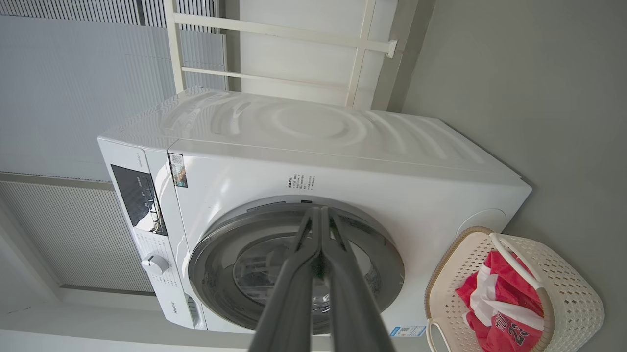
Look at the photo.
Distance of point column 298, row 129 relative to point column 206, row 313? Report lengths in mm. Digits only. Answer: 533
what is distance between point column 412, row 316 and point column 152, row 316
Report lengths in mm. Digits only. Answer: 2014
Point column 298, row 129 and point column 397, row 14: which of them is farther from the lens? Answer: point column 397, row 14
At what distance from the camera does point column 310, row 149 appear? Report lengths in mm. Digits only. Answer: 444
